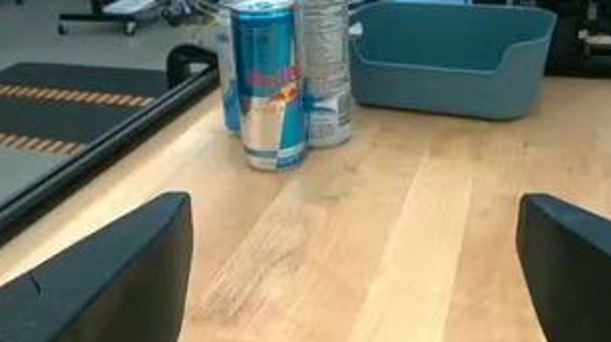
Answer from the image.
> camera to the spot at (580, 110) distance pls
64.7 cm
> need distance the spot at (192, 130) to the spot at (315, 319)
32.4 cm
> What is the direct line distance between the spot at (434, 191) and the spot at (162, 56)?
324.6 cm
